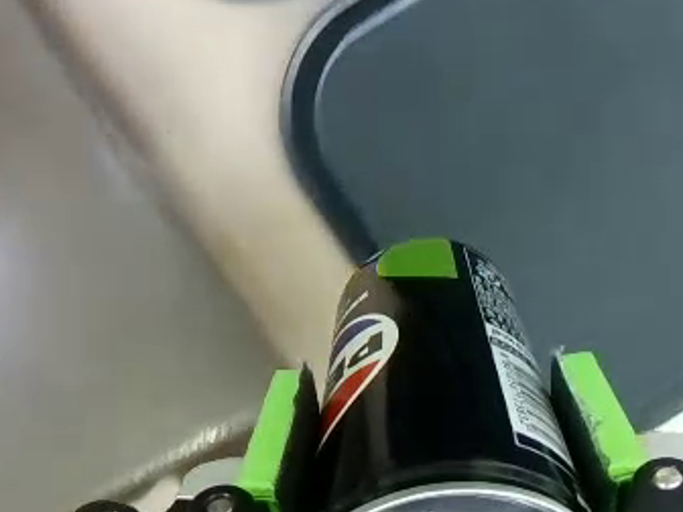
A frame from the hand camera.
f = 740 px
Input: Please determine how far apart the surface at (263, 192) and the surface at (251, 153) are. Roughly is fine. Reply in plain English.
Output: Straight line: 19 mm.
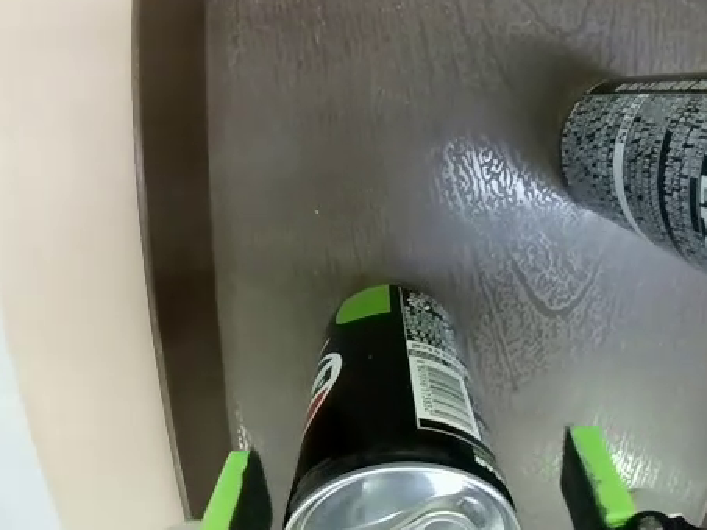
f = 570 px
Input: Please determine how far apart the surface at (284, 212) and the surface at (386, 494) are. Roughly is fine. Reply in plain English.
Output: Straight line: 127 mm.
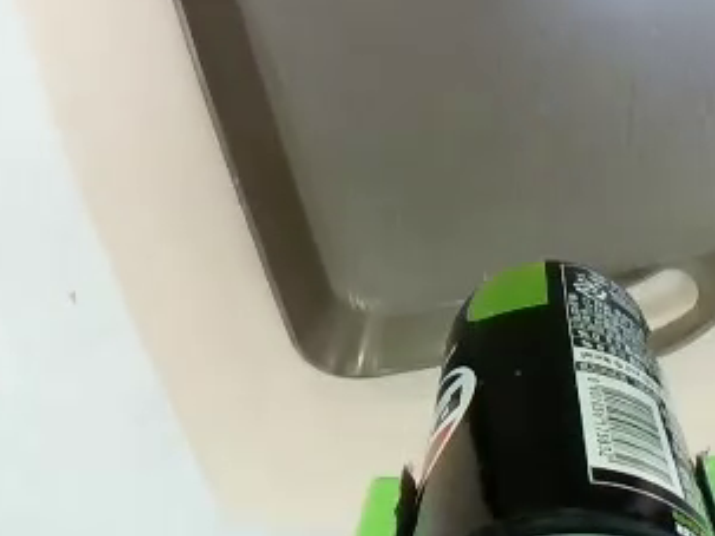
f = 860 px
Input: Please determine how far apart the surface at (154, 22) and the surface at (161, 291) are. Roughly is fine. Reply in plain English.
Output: Straight line: 136 mm.
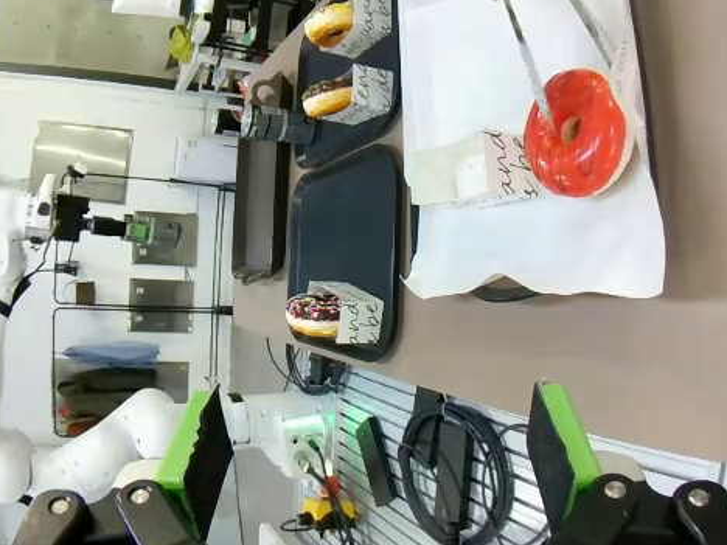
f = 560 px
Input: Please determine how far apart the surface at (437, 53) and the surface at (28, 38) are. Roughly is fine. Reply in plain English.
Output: Straight line: 4440 mm.
